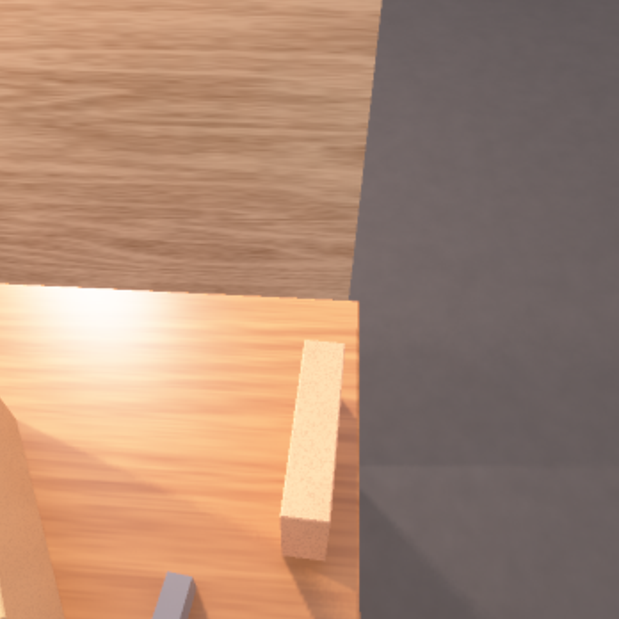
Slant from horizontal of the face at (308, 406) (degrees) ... 0
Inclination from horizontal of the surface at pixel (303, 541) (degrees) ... 90
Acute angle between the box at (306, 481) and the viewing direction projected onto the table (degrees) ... 5
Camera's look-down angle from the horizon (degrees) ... 49
